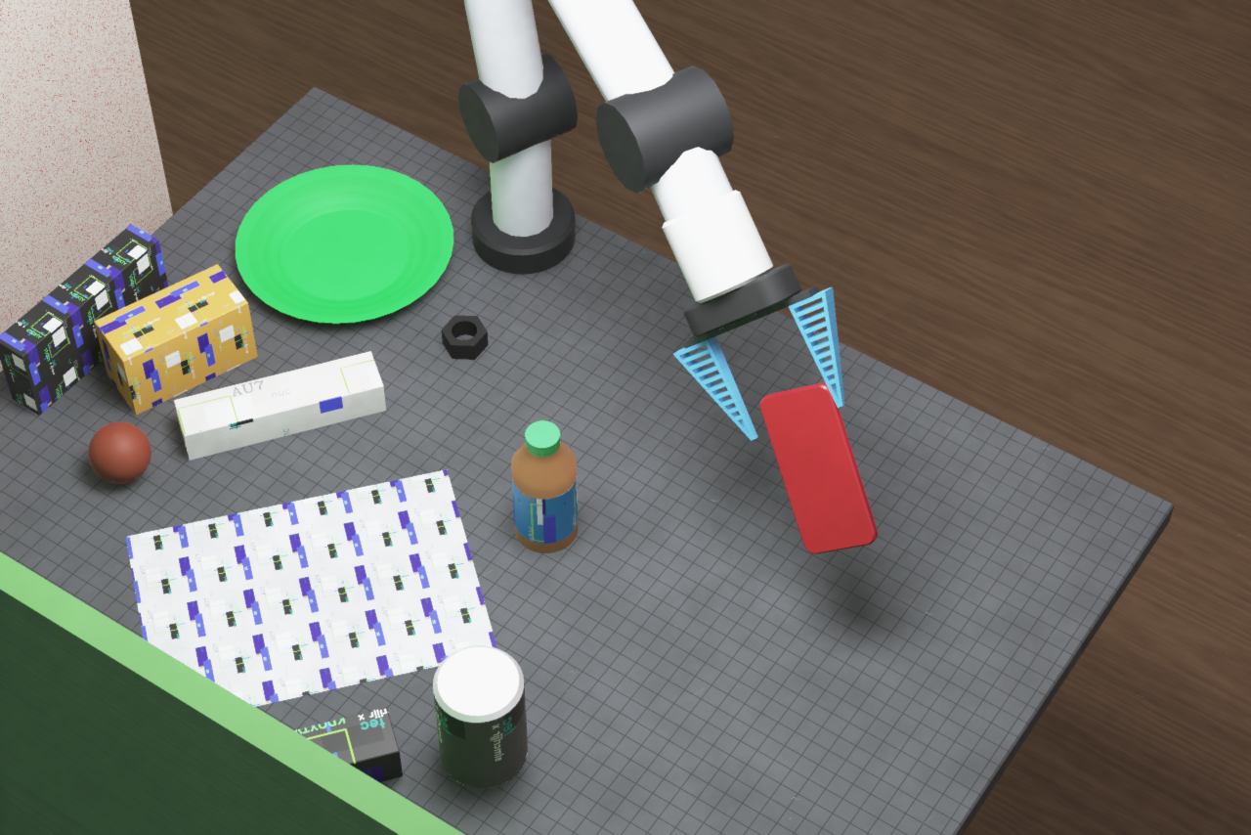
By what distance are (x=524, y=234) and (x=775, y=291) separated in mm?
475

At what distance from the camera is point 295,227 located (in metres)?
2.43

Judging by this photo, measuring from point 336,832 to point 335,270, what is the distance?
109.7 centimetres

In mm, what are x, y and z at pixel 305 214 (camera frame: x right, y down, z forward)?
(-323, -204, 2442)

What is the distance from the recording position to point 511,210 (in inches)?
92.81

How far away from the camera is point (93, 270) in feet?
7.50

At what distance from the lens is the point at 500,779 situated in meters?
2.02

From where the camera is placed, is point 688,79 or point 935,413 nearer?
point 688,79

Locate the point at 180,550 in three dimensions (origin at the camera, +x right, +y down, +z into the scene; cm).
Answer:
(-40.1, 12.0, 218.3)

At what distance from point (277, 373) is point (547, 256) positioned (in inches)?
11.39

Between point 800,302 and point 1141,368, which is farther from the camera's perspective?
point 1141,368

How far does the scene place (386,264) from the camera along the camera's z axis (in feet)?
7.88

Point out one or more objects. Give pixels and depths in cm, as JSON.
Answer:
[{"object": "can", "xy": [481, 716], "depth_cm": 194.3}, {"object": "box", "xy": [69, 318], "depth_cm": 225.1}]

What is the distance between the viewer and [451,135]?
11.358 feet

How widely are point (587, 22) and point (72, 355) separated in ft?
2.06

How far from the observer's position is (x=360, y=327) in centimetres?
235.5

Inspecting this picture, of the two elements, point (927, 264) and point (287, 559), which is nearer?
point (287, 559)

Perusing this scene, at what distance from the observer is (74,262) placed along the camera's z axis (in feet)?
9.26
